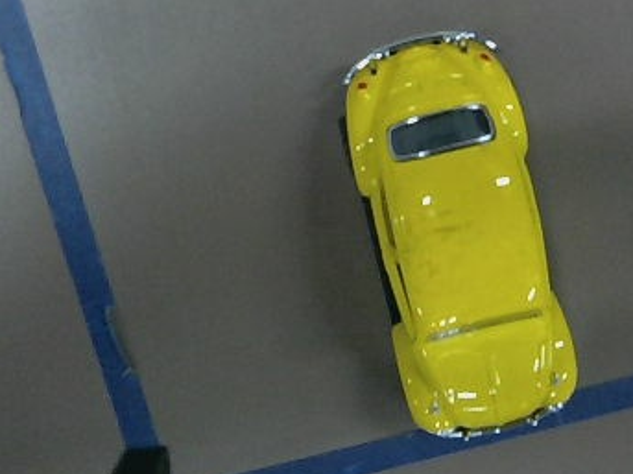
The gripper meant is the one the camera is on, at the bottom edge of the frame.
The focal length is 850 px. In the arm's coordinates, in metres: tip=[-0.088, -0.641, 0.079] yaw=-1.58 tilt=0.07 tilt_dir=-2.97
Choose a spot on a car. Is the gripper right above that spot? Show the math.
Car: pixel (436, 137)
Where the gripper would land: (403, 347)
Gap right in the picture: about 0.008 m
Gap up in the picture: about 0.055 m
Picture right, in the arm's axes = (cos(yaw), sin(yaw)) = (cos(-1.58), sin(-1.58)) = (-0.009, -1.000)
Picture up, in the arm's axes = (-sin(yaw), cos(yaw)) = (1.000, -0.009)
Move = gap right * picture right + gap up * picture up = 0.008 * (-0.009, -1.000) + 0.055 * (1.000, -0.009) = (0.055, -0.008) m
Goal = tip + move = (-0.088, -0.641) + (0.055, -0.008) = (-0.033, -0.649) m
Distance to move = sqrt(0.055^2 + (-0.008)^2) = 0.056 m
Lined up (within 0.02 m)? 0.056 >= 0.02, so no
